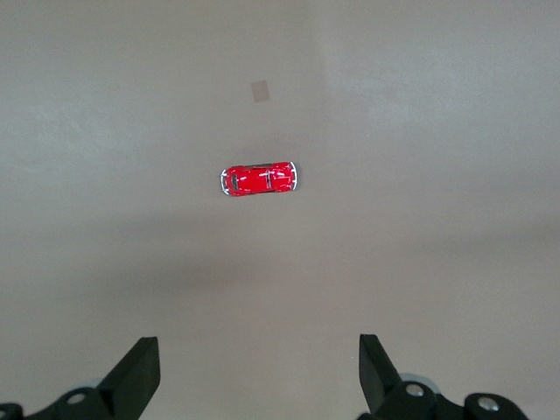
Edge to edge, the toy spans 42mm.
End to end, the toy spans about 120mm.
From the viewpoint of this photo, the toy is 520mm away.
